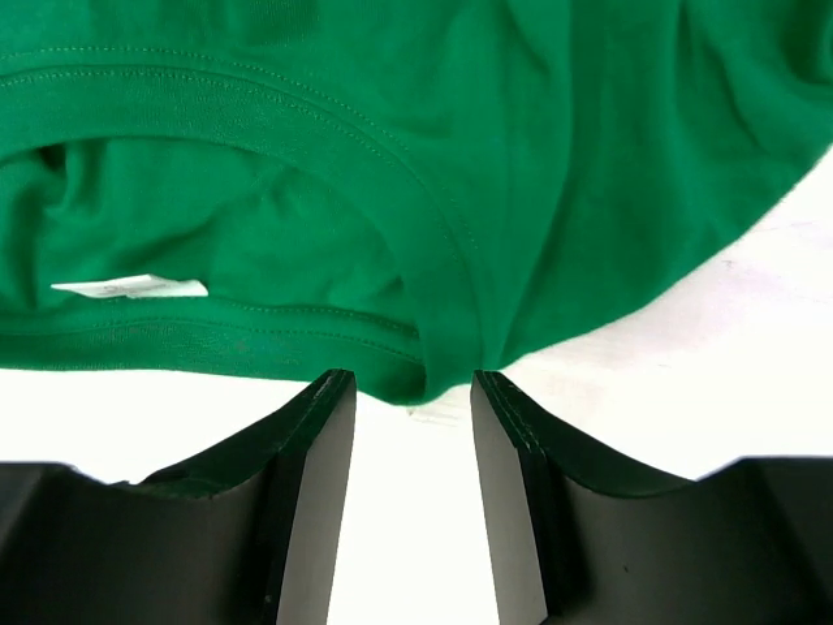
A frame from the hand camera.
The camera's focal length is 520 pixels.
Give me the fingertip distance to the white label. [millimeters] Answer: 101mm
